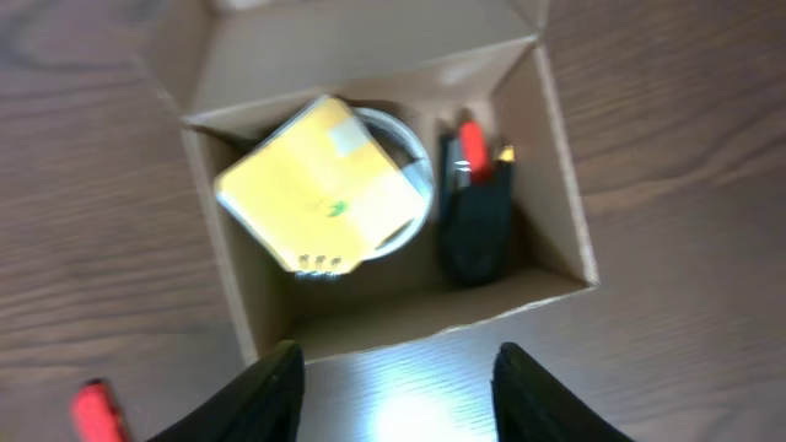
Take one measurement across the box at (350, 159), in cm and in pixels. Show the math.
Actual span ≈ 19.2 cm
Endpoints: (199, 188), (562, 119)
Apparent span = √((562 − 199)² + (188 − 119)²) = 369 px
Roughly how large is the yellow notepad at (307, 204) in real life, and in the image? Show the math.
Actual span ≈ 7.9 cm
Endpoints: (261, 242), (379, 146)
Apparent span = √((379 − 261)² + (242 − 146)²) = 152 px
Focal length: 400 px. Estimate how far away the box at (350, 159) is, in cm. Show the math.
Depth = focal length × actual span ÷ apparent span = 400 × 19.2 ÷ 369 = 20.8 cm
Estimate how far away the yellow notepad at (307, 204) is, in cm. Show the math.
Depth = focal length × actual span ÷ apparent span = 400 × 7.9 ÷ 152 = 20.8 cm
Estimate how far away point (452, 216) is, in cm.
28.6
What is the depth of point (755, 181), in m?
0.310
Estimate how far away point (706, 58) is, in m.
0.306
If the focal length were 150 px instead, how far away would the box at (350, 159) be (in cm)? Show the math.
Depth = focal length × actual span ÷ apparent span = 150 × 19.2 ÷ 369 = 7.8 cm
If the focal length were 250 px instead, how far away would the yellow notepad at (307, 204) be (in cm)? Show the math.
Depth = focal length × actual span ÷ apparent span = 250 × 7.9 ÷ 152 = 13.0 cm
